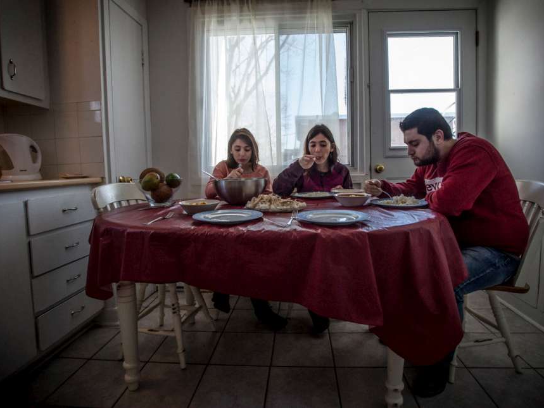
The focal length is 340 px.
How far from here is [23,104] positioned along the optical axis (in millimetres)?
2085

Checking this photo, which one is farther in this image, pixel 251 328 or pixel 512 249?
pixel 251 328

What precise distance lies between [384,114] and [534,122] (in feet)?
3.33

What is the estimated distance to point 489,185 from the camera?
144 centimetres

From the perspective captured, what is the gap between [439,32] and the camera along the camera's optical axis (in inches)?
110

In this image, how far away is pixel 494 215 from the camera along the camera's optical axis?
144cm

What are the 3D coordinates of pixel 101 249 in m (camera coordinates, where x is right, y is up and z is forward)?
(-0.58, -0.16, 1.12)

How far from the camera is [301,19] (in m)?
2.74

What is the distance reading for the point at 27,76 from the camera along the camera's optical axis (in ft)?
6.50

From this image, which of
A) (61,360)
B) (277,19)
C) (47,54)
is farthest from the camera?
(277,19)

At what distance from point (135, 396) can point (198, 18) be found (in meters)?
2.72

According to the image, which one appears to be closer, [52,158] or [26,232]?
[26,232]

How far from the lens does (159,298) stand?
1.86 m

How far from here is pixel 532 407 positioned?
1311mm

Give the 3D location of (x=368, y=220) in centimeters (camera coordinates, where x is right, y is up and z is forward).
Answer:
(32, -6, 111)

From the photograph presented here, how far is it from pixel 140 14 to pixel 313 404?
117 inches

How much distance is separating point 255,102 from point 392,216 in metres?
1.90

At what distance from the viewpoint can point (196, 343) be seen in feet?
6.03

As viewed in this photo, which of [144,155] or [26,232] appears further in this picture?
[144,155]

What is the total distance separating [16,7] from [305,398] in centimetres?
256

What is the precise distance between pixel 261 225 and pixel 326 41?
220 centimetres

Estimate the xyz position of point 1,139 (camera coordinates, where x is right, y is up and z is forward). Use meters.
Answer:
(-1.53, 0.37, 1.86)

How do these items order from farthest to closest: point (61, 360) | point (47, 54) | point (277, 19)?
point (277, 19), point (47, 54), point (61, 360)
